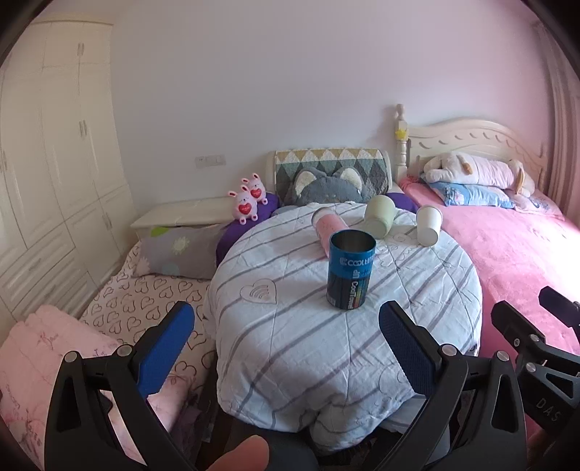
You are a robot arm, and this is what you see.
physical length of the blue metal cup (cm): 12.3
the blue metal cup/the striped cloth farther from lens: blue metal cup
